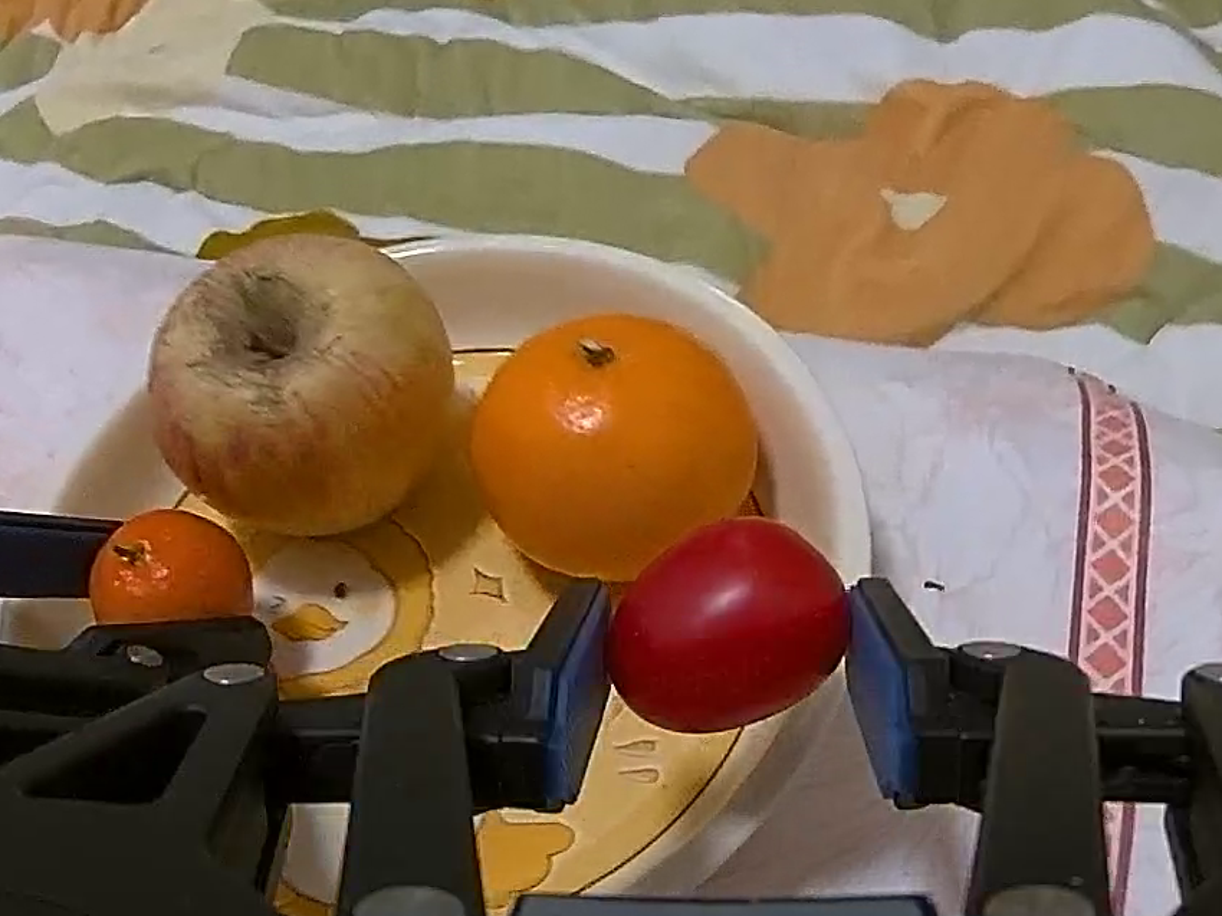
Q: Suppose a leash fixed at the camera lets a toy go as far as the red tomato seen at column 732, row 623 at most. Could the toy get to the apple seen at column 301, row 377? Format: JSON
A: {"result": "no"}
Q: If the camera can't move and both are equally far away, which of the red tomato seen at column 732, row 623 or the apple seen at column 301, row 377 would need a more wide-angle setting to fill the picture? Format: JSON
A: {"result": "the apple"}
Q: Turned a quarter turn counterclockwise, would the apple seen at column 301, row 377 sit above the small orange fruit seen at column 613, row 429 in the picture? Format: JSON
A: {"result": "no"}
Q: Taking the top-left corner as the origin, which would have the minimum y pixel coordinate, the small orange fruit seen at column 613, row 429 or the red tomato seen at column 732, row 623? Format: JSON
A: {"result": "the small orange fruit"}
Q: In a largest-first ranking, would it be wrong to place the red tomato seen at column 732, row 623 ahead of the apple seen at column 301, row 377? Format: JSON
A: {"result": "yes"}
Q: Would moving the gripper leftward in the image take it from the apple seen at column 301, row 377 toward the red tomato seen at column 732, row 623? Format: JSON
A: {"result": "no"}
